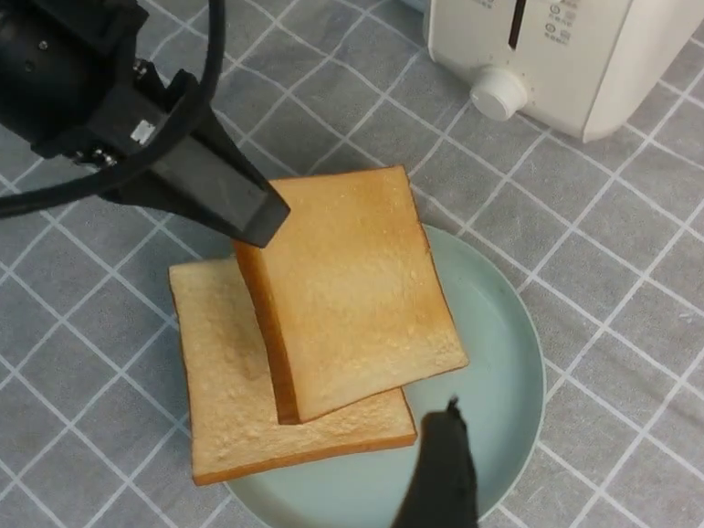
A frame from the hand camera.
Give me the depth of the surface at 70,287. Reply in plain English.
I'd say 49.8 cm.

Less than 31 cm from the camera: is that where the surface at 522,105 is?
No

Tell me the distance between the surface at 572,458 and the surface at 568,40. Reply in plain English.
Roughly 21.6 cm.

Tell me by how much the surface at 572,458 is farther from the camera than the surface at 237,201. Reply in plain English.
About 10.0 cm further away.

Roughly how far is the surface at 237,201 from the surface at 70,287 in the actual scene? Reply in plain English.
20.6 cm

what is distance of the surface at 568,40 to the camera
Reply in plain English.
Roughly 41.9 cm.

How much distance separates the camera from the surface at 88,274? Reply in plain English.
It's about 50.1 cm away.

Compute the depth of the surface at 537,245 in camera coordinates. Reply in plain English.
The depth is 48.6 cm.

